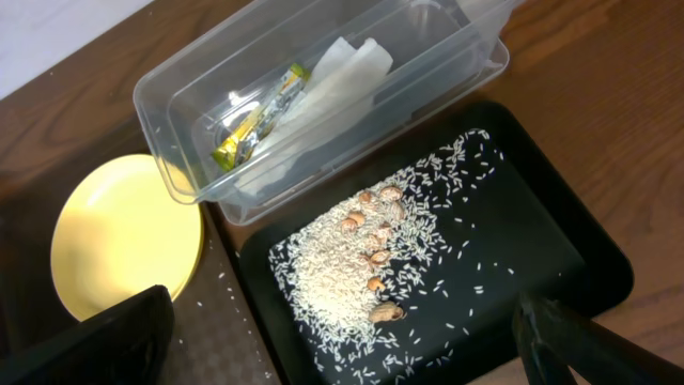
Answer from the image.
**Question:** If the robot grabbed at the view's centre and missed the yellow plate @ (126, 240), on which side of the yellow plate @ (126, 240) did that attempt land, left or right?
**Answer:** right

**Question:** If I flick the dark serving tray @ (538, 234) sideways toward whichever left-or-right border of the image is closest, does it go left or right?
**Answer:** right

